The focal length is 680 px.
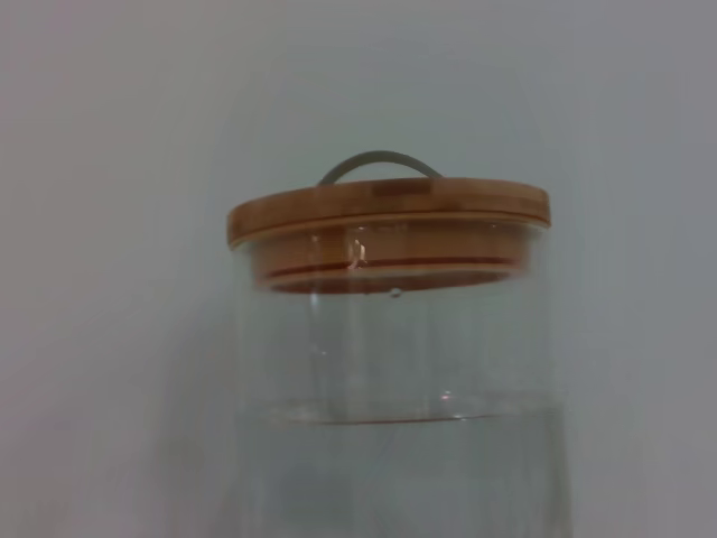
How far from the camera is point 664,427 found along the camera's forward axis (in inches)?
20.89

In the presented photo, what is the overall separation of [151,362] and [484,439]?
0.195 m

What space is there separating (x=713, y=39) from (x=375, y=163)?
0.974 feet

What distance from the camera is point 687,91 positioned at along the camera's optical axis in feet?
1.731

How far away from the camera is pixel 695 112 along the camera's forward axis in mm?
531

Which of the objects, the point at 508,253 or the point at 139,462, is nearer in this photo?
the point at 508,253

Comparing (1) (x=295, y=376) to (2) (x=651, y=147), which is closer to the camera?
(1) (x=295, y=376)

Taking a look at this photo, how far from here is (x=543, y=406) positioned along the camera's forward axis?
0.494 meters

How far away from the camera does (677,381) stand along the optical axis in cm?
53.8

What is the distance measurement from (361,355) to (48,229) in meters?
0.216

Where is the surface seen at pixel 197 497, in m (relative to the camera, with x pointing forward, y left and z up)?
(0.394, 0.088, -0.128)

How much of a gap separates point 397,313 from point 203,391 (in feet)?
0.519

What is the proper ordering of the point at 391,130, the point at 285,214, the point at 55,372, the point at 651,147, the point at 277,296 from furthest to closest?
the point at 651,147 > the point at 391,130 > the point at 55,372 > the point at 277,296 > the point at 285,214

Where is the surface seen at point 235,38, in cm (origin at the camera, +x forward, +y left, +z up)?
(44.3, 7.4, 15.2)

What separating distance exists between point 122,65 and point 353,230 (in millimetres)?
248

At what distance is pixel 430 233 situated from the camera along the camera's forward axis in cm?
25.7

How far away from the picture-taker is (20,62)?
41.4cm

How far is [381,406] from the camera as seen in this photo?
307 millimetres

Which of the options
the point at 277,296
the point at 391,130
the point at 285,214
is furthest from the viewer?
the point at 391,130

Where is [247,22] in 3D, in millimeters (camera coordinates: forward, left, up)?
(446, 67, 163)

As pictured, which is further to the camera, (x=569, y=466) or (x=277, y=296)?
(x=569, y=466)

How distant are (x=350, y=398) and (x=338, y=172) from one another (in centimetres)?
18.2

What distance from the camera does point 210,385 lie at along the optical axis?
40.6 cm
